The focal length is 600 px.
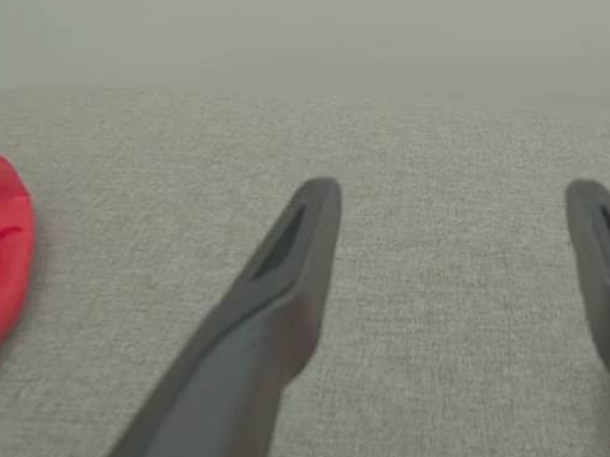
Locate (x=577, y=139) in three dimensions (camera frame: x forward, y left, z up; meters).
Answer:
(0.312, -0.152, 0.049)

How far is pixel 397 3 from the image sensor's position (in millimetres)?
612

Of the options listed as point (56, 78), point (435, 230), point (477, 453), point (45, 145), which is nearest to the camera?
point (477, 453)

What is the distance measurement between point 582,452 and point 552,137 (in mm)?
198

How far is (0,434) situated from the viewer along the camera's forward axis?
0.676ft

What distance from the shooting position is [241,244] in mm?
259

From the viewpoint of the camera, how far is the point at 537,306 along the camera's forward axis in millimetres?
211

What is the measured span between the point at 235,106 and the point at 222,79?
366 millimetres

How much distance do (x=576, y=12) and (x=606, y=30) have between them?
0.133ft

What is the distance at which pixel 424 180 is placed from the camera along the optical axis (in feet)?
0.938

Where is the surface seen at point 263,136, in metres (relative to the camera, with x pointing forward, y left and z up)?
(0.338, 0.022, 0.050)

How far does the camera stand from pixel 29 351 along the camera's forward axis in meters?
0.229

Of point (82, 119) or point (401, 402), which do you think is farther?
point (82, 119)

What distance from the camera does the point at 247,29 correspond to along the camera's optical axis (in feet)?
2.224

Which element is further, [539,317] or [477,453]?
[539,317]

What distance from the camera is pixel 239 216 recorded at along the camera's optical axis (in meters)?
0.274

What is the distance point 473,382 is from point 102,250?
0.158m

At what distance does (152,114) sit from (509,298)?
0.248 m

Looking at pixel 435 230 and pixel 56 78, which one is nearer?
pixel 435 230

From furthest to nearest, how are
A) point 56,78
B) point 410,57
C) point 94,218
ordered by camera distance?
point 56,78 → point 410,57 → point 94,218

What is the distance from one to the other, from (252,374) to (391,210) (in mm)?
198

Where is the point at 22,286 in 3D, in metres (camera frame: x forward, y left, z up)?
(0.243, 0.096, -0.019)

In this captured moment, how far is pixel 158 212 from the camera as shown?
28.5 cm
